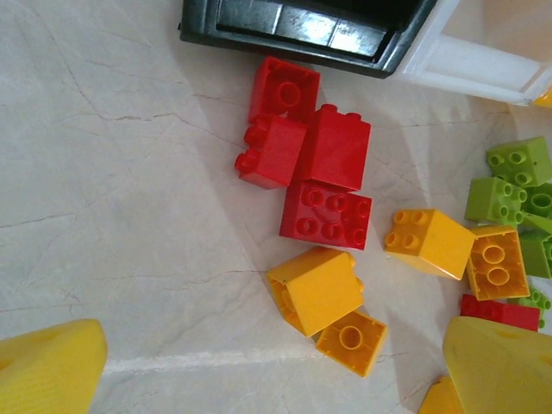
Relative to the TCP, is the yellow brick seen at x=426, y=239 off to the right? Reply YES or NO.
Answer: YES
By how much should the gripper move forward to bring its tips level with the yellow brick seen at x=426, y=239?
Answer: 104 mm
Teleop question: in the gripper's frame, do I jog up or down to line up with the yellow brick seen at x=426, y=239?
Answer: down
